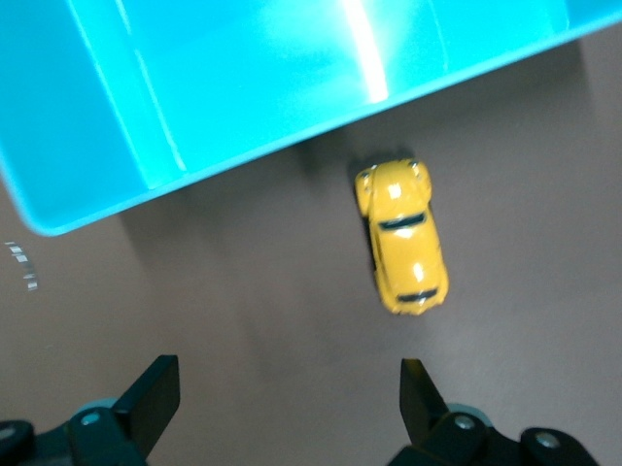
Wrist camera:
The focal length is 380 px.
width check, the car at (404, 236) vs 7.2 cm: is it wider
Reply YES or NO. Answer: NO
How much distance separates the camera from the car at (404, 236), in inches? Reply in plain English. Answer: The range from the camera to the car at (404, 236) is 9.3 in.
